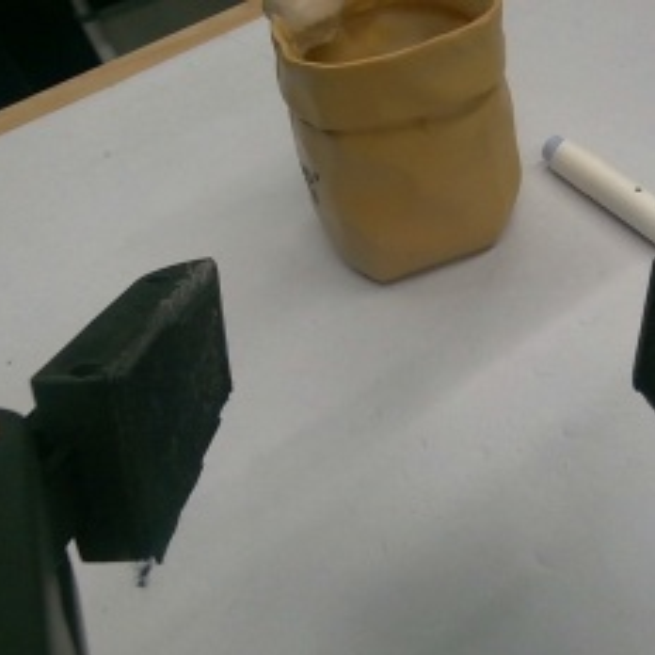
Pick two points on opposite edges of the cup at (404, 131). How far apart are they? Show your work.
Actual size ≈ 6.7 cm
Edges: (296, 145), (512, 119)
Apparent size = √((512 − 296)² + (145 − 119)²) = 218 px
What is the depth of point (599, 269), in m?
0.203
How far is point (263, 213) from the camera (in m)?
0.253
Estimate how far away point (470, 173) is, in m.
0.188
